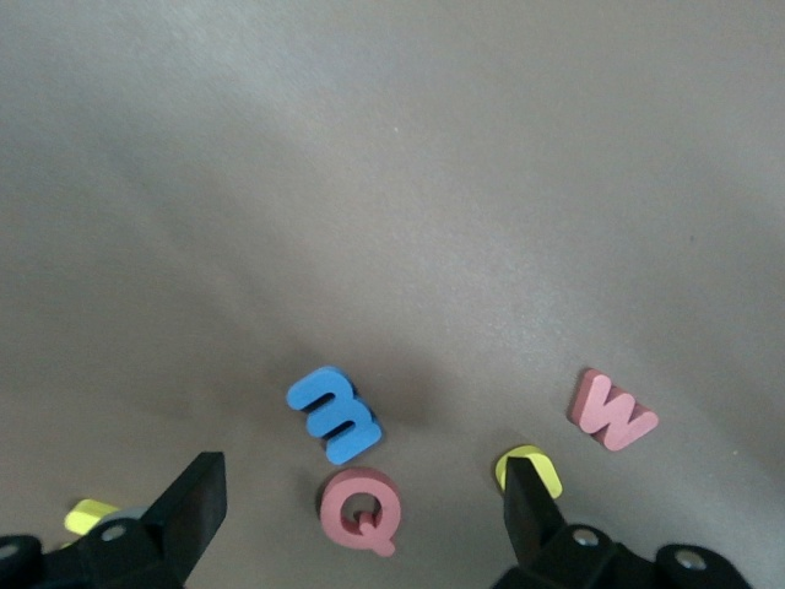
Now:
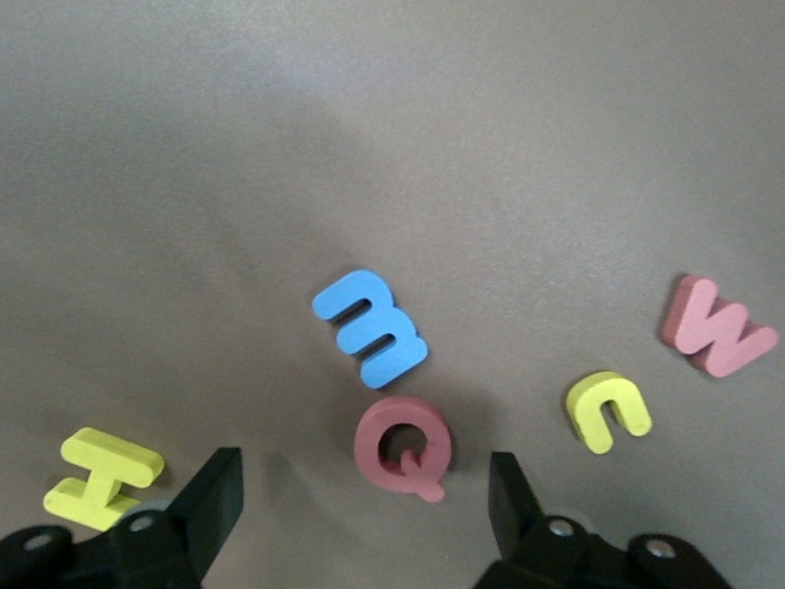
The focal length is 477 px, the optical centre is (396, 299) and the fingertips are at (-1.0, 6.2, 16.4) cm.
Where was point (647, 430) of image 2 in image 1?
[559, 493]
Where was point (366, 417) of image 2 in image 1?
[330, 488]
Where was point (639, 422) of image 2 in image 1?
[553, 488]
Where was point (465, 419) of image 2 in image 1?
[412, 486]
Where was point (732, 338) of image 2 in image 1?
[624, 420]
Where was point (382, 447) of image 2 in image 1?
[343, 512]
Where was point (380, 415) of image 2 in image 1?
[342, 485]
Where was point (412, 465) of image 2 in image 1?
[369, 526]
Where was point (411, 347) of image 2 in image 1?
[368, 431]
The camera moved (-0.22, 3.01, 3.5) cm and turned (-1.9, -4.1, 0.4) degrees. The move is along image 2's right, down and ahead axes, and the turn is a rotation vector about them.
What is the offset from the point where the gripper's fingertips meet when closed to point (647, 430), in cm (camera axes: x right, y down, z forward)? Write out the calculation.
Same point in image 1: (559, 493)
Lens distortion: small
Corrected for the turn = (559, 493) rotated by (1.9, 4.1, -0.4) degrees = (597, 479)
Disparity in x = 597 - 647 = -50 px
Pixels from centre = 597 - 396 = 201 px
Depth = (focal length * move right - pixels from centre * move ahead) / disparity = (477 * (-0.22) - 201 * 3.5) / (-50) = (-104.94 - 703.5) / (-50) = -808.44 / (-50) = 16.2 cm
Right of the camera = (x - centre x) * depth / focal length = (647 - 396) * 16.2 / 477 = 8.5 cm
Down from the camera = (y - centre y) * depth / focal length = (430 - 299) * 16.2 / 477 = 4.4 cm
Offset = (right, down, depth) - fingertips = (8.5, 4.4, 16.2) - (-1.0, 6.2, 16.4) = (9.5, -1.8, -0.2) cm
Between the fingers? no
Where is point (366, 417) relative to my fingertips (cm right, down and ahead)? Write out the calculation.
Same point in image 1: (330, 488)
Lens distortion: small
Corrected for the turn = (330, 488) rotated by (1.9, 4.1, -0.4) degrees = (366, 469)
Disparity in y = 469 - 417 = 52 px
Pixels from centre = 469 - 299 = 170 px
Depth = (focal length * move down - pixels from centre * move ahead) / disparity = (477 * 3.01 - 170 * 3.5) / 52 = (1435.77 - 595) / 52 = 840.77 / 52 = 16.2 cm
Right of the camera = (x - centre x) * depth / focal length = (366 - 396) * 16.2 / 477 = -1.0 cm
Down from the camera = (y - centre y) * depth / focal length = (417 - 299) * 16.2 / 477 = 4.0 cm
Offset = (right, down, depth) - fingertips = (-1.0, 4.0, 16.2) - (-1.0, 6.2, 16.4) = (0.0, -2.2, -0.2) cm
Between the fingers? no
